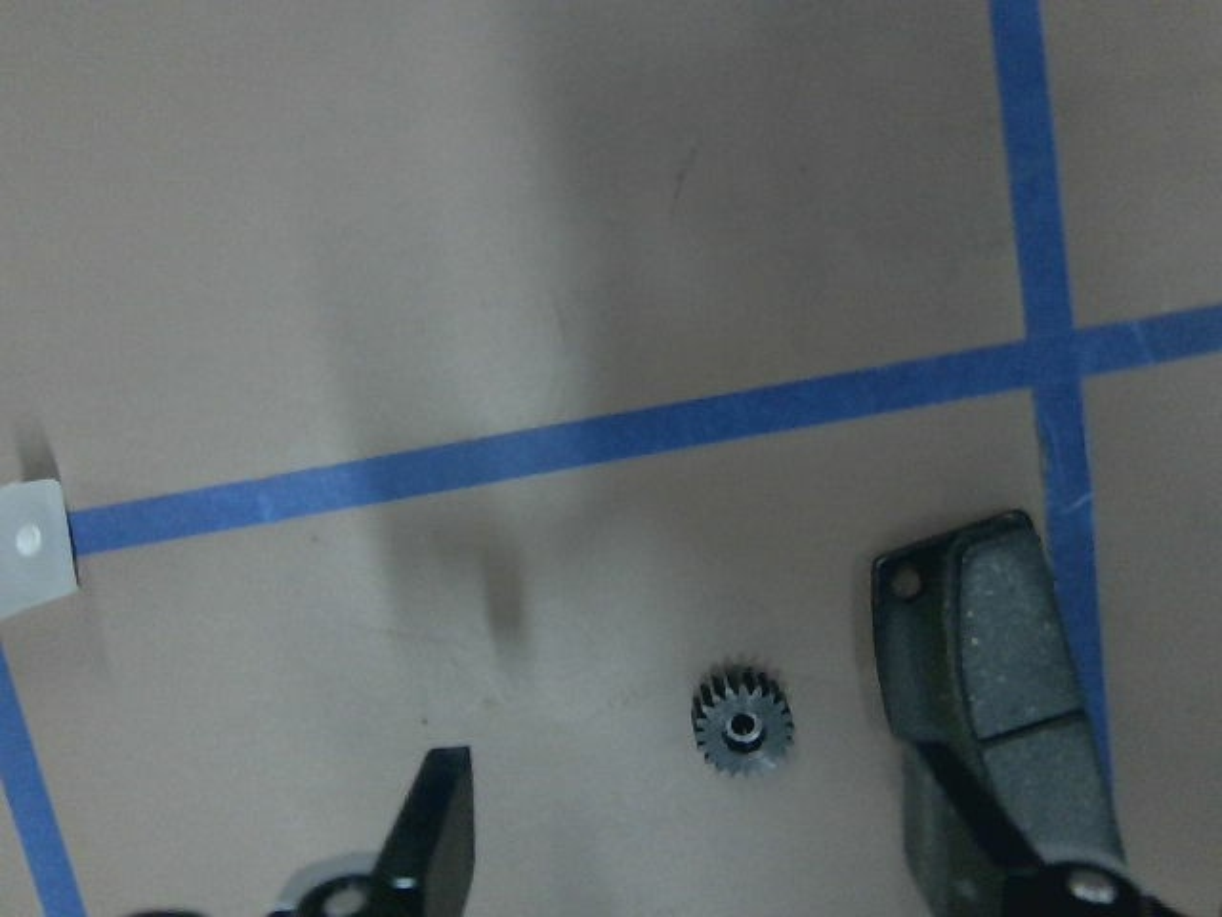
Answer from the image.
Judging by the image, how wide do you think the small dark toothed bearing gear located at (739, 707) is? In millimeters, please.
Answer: 22
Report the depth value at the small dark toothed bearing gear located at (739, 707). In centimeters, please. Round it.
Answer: 20
